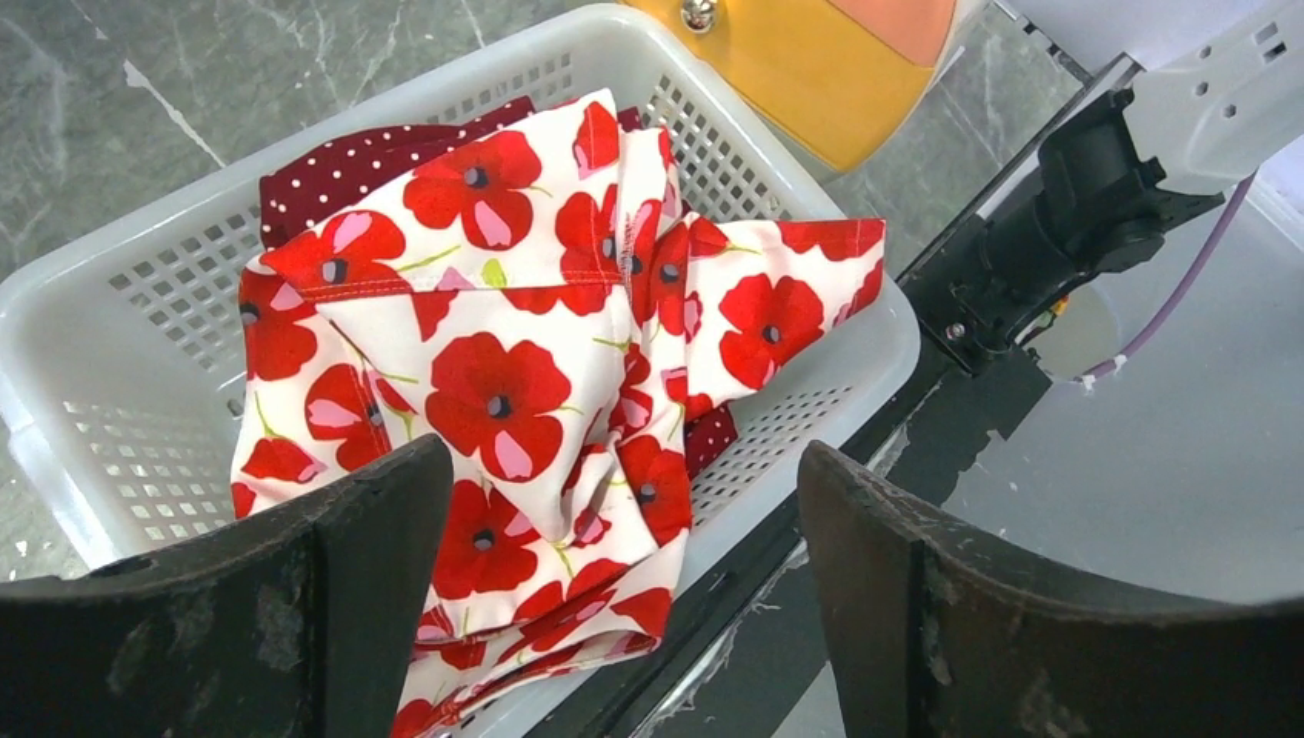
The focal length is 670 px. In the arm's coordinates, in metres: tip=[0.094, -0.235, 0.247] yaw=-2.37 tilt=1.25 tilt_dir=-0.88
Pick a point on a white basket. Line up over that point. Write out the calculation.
White basket: at (139, 306)
Where the gripper would land: (554, 528)
Gap right in the picture ≈ -0.189 m
Gap up in the picture ≈ 0.091 m
Picture right, in the arm's axes = (cos(yaw), sin(yaw)) = (cos(-2.37), sin(-2.37)) = (-0.717, -0.697)
Picture up, in the arm's axes = (-sin(yaw), cos(yaw)) = (0.697, -0.717)
Move = gap right * picture right + gap up * picture up = -0.189 * (-0.717, -0.697) + 0.091 * (0.697, -0.717) = (0.199, 0.066) m
Goal = tip + move = (0.094, -0.235) + (0.199, 0.066) = (0.293, -0.169) m
Length of the move = sqrt(0.199^2 + 0.066^2) = 0.210 m
Already lined up (within 0.02 m)? 0.210 >= 0.02, so no
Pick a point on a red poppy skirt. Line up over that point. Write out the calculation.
Red poppy skirt: at (492, 371)
Where the gripper would land: (554, 528)
Gap right in the picture ≈ -0.031 m
Gap up in the picture ≈ 0.060 m
Picture right, in the arm's axes = (cos(yaw), sin(yaw)) = (cos(-2.37), sin(-2.37)) = (-0.717, -0.697)
Picture up, in the arm's axes = (-sin(yaw), cos(yaw)) = (0.697, -0.717)
Move = gap right * picture right + gap up * picture up = -0.031 * (-0.717, -0.697) + 0.060 * (0.697, -0.717) = (0.064, -0.021) m
Goal = tip + move = (0.094, -0.235) + (0.064, -0.021) = (0.158, -0.256) m
Length of the move = sqrt(0.064^2 + (-0.021)^2) = 0.067 m
Already lined up (within 0.02 m)? 0.067 >= 0.02, so no
